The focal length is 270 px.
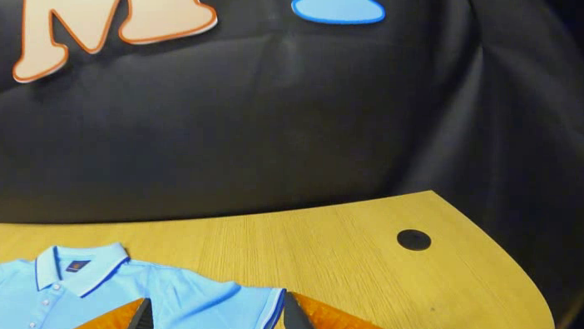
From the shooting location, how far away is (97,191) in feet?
1.209

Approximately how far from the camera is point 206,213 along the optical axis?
438 mm

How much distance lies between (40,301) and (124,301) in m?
0.137

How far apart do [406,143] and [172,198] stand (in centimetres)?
45.2

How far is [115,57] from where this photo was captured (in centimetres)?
30.4

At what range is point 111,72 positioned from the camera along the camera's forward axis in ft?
1.015

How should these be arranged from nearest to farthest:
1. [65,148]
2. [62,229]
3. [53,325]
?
[53,325] → [65,148] → [62,229]

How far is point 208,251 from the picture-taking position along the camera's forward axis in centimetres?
34.7

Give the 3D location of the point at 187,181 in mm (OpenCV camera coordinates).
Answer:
(-167, 30, 404)

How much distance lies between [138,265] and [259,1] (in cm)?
48.3

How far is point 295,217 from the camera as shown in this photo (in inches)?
17.27

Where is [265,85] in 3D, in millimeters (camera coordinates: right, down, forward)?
(-34, -134, 382)

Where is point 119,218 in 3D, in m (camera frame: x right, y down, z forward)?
(-0.311, 0.112, 0.401)

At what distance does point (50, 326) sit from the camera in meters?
0.149

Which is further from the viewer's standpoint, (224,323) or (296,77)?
(296,77)

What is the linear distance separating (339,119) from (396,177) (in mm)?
194

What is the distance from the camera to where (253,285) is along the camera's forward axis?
283 mm

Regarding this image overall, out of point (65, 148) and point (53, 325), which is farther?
point (65, 148)

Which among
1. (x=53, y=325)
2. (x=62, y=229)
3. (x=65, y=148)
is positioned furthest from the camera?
(x=62, y=229)

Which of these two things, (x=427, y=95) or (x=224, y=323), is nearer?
(x=224, y=323)

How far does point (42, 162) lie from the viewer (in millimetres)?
314

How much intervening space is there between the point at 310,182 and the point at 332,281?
0.689ft

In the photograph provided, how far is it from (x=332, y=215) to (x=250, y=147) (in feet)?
0.615
